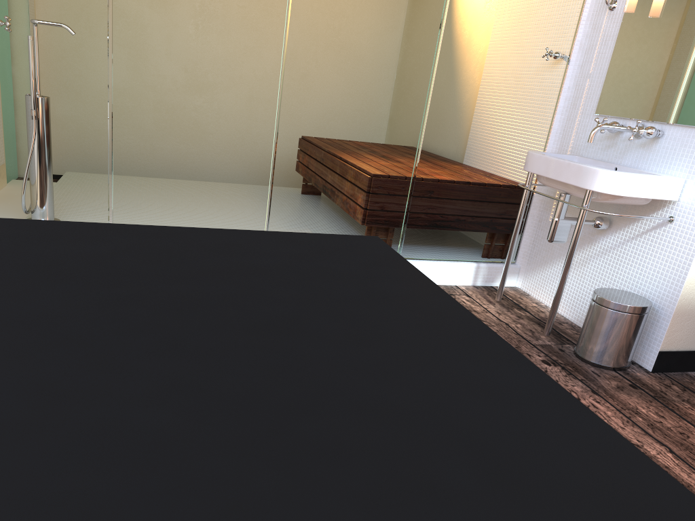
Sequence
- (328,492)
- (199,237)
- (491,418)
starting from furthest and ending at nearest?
(199,237)
(491,418)
(328,492)

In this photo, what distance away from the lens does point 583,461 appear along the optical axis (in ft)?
0.99

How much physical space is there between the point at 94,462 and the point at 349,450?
0.11 metres

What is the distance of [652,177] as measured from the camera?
2.22m

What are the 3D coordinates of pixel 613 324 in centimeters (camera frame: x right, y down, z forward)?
(102, 15, 231)

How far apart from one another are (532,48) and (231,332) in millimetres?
2871

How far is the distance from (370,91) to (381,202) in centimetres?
52

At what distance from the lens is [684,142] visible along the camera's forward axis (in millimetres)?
2286

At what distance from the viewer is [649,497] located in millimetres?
281

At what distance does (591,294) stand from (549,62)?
114 cm

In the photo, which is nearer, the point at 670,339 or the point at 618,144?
the point at 670,339

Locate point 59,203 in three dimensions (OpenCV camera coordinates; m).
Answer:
(-1.21, -0.34, 2.52)

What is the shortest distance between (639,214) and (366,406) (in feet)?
8.18

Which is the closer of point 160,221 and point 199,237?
point 199,237

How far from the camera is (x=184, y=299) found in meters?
0.44

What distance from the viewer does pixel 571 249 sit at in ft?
7.85

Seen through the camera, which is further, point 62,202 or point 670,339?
point 62,202

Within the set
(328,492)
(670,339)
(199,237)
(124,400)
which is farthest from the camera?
(670,339)

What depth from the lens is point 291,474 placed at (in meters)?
0.26

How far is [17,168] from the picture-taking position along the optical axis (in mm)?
2430

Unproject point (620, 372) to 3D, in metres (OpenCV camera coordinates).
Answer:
(1.07, 0.35, 2.36)

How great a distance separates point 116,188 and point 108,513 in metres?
2.55

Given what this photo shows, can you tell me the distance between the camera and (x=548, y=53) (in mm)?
2878
